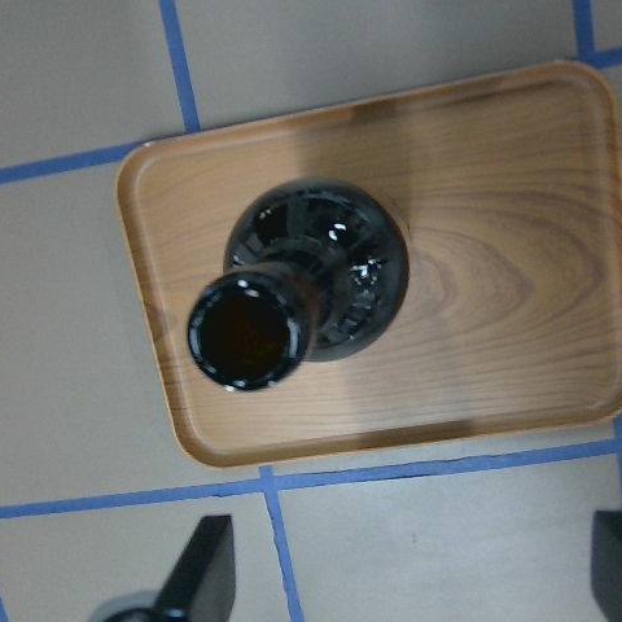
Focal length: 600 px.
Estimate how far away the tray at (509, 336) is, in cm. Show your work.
Physical size ≈ 22.3 cm
Edge pixels: (356, 102), (419, 442)
Size in pixels = sqrt((419 - 356)^2 + (442 - 102)^2) = 346 px
Distance from the camera = focal length * physical size / size in pixels = 600 * 22.3 / 346 = 38.7 cm
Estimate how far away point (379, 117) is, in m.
0.363
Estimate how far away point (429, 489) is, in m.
0.414
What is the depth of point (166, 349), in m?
0.407
